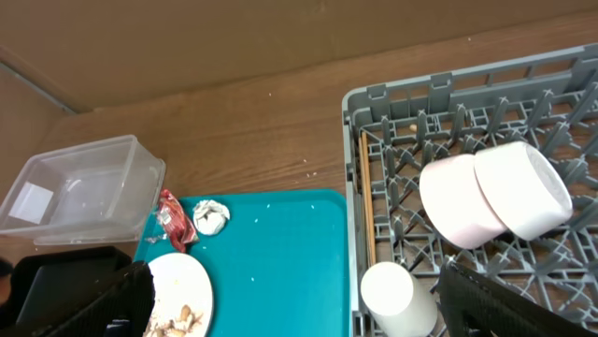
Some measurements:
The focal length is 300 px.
**Question:** How far is the point at (x=273, y=205) from me, looking through this camera?
**Answer:** Roughly 54.6 cm.

**Question:** How far is the point at (x=461, y=186) from me, looking through this camera?
**Answer:** Roughly 34.9 cm.

**Question:** How far is the point at (x=137, y=266) from me, looking through this camera?
**Answer:** Roughly 8.7 cm.

**Question:** How far is the point at (x=236, y=102) from me, looking through this camera?
**Answer:** Roughly 72.0 cm.

**Question:** How far is the point at (x=398, y=308) from me, looking through this camera?
**Answer:** Roughly 30.8 cm.

**Question:** How far is the point at (x=129, y=13) from me, looking through this camera?
**Answer:** Roughly 62.4 cm.

**Question:** Roughly how far is the point at (x=446, y=312) from the point at (x=129, y=13) in the actual scene?
**Answer:** Looks like 75.5 cm.

